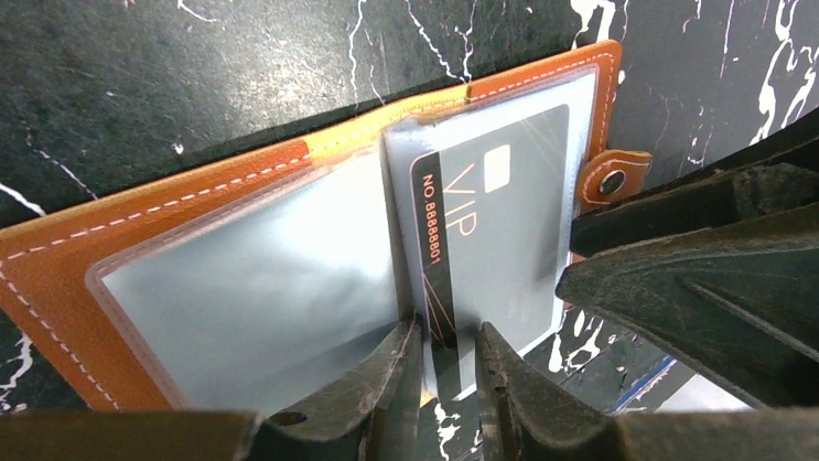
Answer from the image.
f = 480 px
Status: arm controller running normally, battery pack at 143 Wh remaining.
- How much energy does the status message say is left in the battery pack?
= The battery pack has 143 Wh remaining.
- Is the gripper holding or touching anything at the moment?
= Its fingertips appear to be at the edge of a grey card in a clear sleeve.
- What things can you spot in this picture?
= An orange-brown card holder, a grey card, a dark marbled surface and black gripper parts
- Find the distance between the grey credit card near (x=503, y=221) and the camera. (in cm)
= 13.8
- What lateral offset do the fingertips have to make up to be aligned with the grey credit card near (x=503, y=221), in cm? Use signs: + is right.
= 1.7
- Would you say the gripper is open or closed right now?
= Partly open
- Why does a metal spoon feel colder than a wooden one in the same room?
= Metal conducts heat away from your hand faster than wood does.
